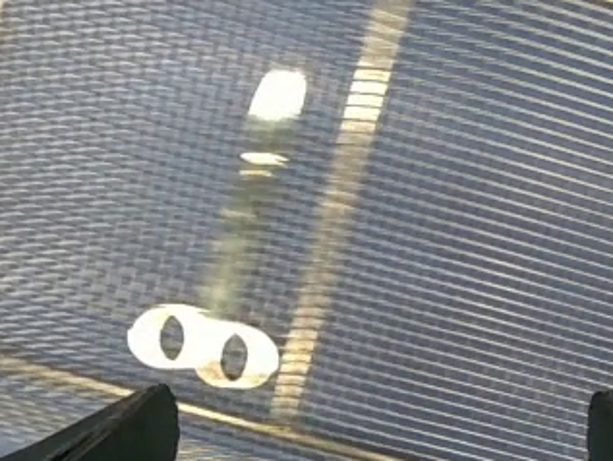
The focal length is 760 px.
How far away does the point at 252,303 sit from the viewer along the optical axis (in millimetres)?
319

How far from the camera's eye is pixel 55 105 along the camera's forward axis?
321 millimetres

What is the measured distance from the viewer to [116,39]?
31.5 centimetres

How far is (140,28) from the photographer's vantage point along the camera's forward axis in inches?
12.35

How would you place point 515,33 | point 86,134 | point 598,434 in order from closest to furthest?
point 598,434 → point 515,33 → point 86,134

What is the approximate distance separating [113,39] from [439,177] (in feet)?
0.451

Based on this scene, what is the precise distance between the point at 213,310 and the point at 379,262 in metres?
0.072

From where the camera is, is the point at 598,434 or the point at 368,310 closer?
the point at 598,434

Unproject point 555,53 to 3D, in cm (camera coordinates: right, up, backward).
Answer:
(9.8, 6.9, -29.6)

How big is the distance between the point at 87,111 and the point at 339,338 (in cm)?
13.4

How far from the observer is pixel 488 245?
1.004ft

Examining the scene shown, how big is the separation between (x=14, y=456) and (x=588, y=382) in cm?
25.7

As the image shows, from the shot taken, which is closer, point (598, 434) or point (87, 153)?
point (598, 434)

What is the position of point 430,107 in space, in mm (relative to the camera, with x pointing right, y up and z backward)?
(49, 48, -304)

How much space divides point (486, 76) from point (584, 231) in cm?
7.4

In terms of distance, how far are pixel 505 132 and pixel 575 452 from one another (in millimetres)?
139

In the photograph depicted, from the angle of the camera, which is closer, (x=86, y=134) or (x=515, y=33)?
(x=515, y=33)

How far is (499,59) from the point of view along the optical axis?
298mm

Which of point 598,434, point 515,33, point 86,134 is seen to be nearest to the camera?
point 598,434

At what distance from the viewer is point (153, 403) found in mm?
138

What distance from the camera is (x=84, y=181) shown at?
12.70 inches

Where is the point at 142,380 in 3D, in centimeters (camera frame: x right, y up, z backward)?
(-6.9, -6.4, -32.8)

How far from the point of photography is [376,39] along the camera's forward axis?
0.303 metres
